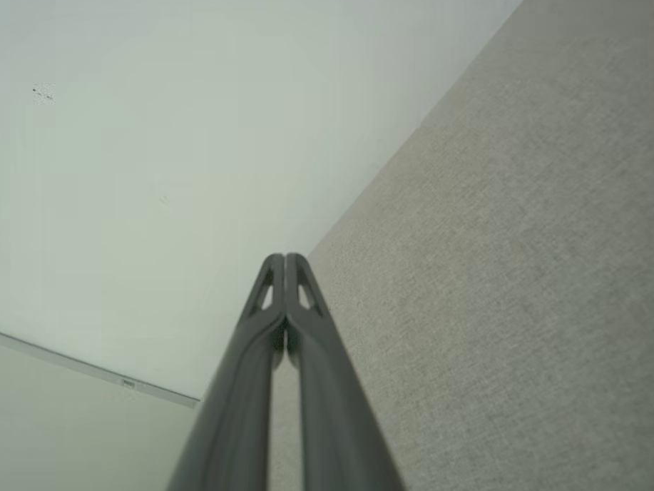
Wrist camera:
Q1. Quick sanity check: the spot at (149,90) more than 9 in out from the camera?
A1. yes

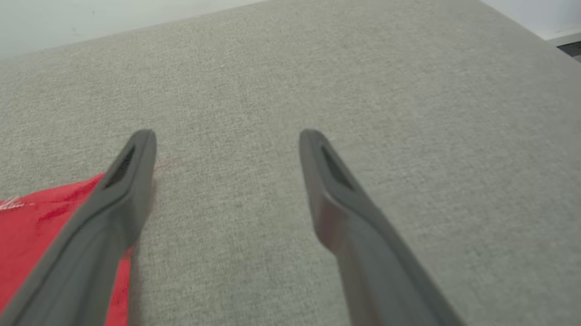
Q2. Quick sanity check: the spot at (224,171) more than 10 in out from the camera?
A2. no

